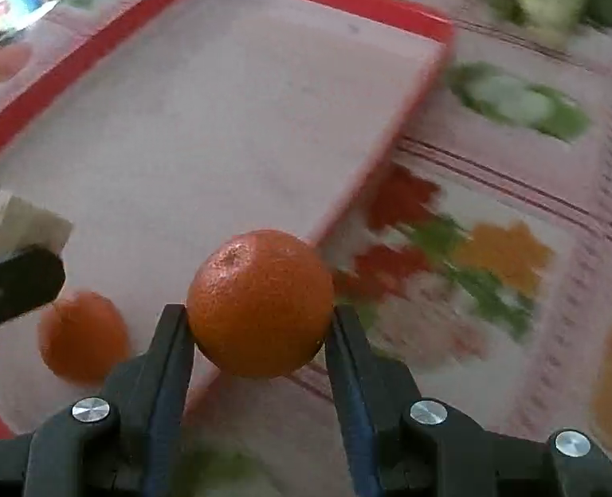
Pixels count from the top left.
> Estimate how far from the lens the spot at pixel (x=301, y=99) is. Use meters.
0.26 m
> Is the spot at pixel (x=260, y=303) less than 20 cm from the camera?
yes
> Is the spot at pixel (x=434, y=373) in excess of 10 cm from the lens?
yes
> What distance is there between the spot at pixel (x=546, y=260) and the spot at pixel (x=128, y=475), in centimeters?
19 cm
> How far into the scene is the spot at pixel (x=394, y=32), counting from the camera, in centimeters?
27 cm
